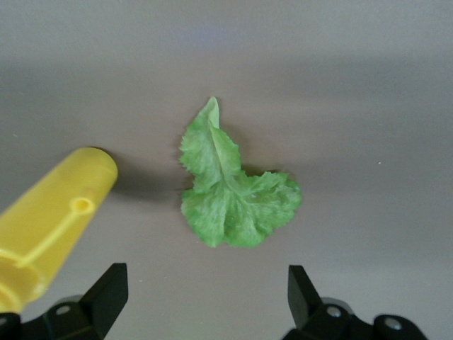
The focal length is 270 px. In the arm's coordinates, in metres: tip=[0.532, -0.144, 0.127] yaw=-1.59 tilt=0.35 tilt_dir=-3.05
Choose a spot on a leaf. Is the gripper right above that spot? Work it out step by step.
Leaf: at (230, 207)
Where the gripper would land: (210, 178)
Gap right in the image ≈ 0.020 m
Gap up in the image ≈ -0.036 m
Image right, in the arm's axes = (cos(yaw), sin(yaw)) = (cos(-1.59), sin(-1.59)) = (-0.019, -1.000)
Image up, in the arm's axes = (-sin(yaw), cos(yaw)) = (1.000, -0.019)
Move = gap right × image right + gap up × image up = 0.020 × (-0.019, -1.000) + (-0.036) × (1.000, -0.019) = (-0.036, -0.019) m
Goal = tip + move = (0.532, -0.144) + (-0.036, -0.019) = (0.496, -0.163) m
Length of the move = √((-0.036)² + (-0.019)²) = 0.041 m
Lined up (within 0.02 m)? 0.041 ≥ 0.02, so no
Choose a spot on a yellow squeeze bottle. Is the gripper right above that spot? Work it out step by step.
Yellow squeeze bottle: at (43, 224)
Where the gripper would land: (210, 178)
Gap right in the image ≈ -0.102 m
Gap up in the image ≈ 0.023 m, ignoring height (the point only appears below the landing spot because of the viewpoint)
Image right, in the arm's axes = (cos(yaw), sin(yaw)) = (cos(-1.59), sin(-1.59)) = (-0.019, -1.000)
Image up, in the arm's axes = (-sin(yaw), cos(yaw)) = (1.000, -0.019)
Move = gap right × image right + gap up × image up = -0.102 × (-0.019, -1.000) + 0.023 × (1.000, -0.019) = (0.025, 0.102) m
Goal = tip + move = (0.532, -0.144) + (0.025, 0.102) = (0.557, -0.042) m
Length of the move = √(0.025² + 0.102²) = 0.105 m
Lined up (within 0.02 m)? 0.105 ≥ 0.02, so no
